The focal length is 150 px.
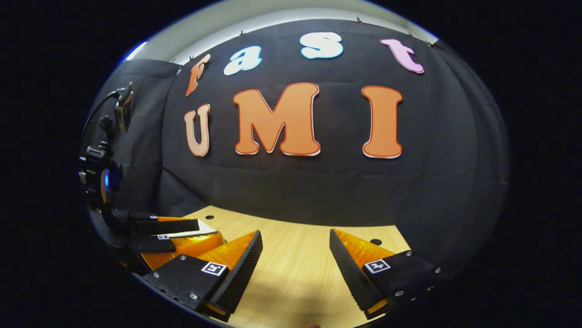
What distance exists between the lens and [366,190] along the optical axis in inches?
19.66

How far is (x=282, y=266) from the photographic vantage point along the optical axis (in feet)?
1.26

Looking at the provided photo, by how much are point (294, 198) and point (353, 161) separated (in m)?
0.29

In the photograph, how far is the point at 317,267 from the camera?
0.37 m

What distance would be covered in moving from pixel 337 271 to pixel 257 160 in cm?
56.0

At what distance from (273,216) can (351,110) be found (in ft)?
2.04

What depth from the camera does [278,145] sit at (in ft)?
1.74

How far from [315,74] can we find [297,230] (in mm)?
731

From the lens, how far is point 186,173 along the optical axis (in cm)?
73.3

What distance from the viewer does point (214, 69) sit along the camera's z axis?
21.56 inches

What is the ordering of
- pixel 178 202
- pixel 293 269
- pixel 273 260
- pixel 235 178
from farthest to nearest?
1. pixel 178 202
2. pixel 235 178
3. pixel 273 260
4. pixel 293 269

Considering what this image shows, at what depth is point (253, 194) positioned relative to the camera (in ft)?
2.15

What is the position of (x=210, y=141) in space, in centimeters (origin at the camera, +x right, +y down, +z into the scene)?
(-40.7, -15.0, 62.5)

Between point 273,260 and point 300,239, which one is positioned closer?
point 273,260

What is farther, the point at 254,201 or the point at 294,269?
the point at 254,201

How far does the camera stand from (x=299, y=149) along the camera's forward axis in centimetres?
51.1

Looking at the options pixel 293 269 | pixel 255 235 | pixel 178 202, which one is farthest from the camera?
pixel 178 202

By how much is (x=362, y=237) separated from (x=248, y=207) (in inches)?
22.67

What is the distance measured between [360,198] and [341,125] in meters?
0.33

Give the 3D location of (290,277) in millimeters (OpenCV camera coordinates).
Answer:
(-7, 385, 329)

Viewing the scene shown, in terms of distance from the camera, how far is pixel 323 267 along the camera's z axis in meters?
0.37

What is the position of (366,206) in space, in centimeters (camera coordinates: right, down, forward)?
(30.1, 17.5, 52.2)

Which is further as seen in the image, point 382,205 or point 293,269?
point 382,205
